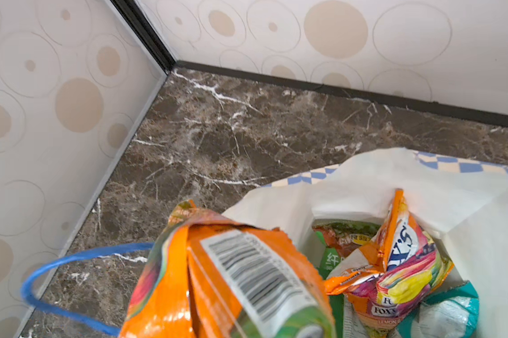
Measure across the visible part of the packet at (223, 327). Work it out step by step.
True size ~ 5.9 cm
Edges: (122, 327), (333, 327)
Apparent size = 333 - 122 = 211 px
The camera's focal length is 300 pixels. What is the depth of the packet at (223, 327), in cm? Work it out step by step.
Distance from the camera = focal length * true size / apparent size = 300 * 5.9 / 211 = 8.4 cm
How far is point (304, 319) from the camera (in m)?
0.078
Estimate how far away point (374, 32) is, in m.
0.457
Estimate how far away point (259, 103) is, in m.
0.601
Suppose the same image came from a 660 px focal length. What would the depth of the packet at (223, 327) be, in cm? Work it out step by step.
Distance from the camera = focal length * true size / apparent size = 660 * 5.9 / 211 = 18.5 cm
